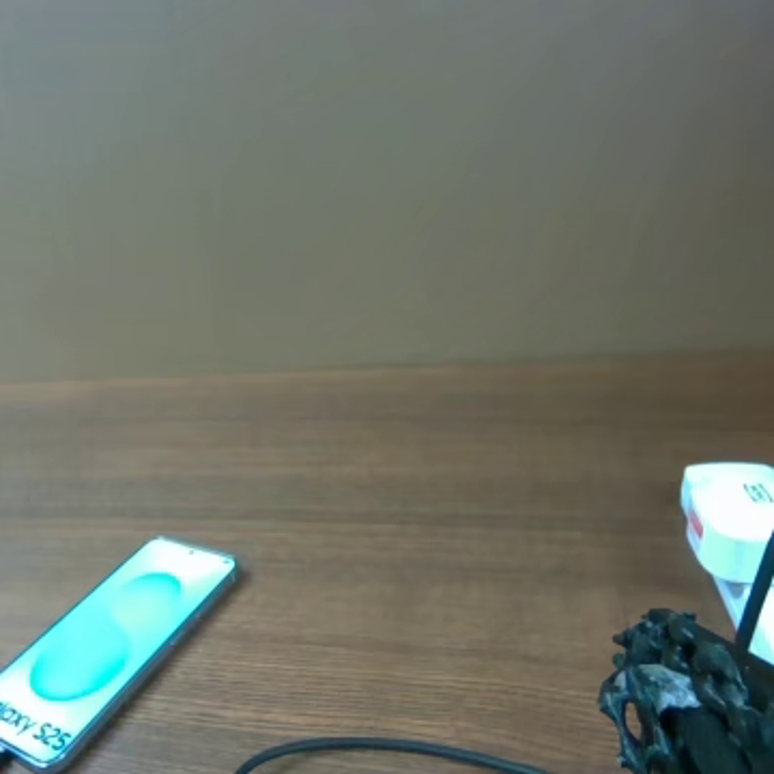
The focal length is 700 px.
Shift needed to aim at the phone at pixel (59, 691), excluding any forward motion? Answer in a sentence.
Go 113 mm left and 195 mm down.

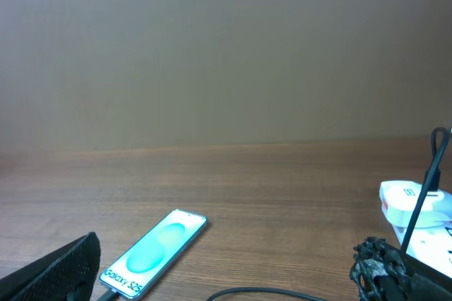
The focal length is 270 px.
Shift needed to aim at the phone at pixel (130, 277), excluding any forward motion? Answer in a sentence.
Go 119 mm left and 196 mm down.

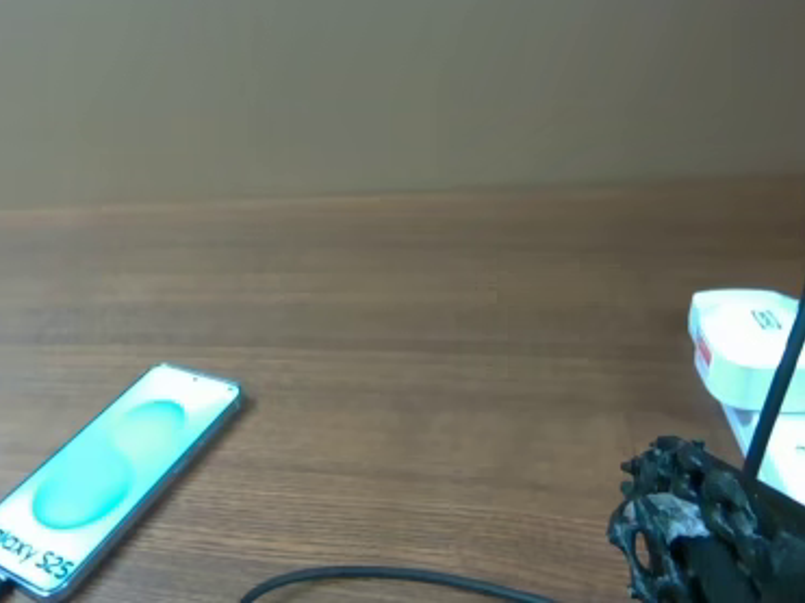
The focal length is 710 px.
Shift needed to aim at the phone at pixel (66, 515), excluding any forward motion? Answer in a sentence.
Go 112 mm left and 195 mm down.

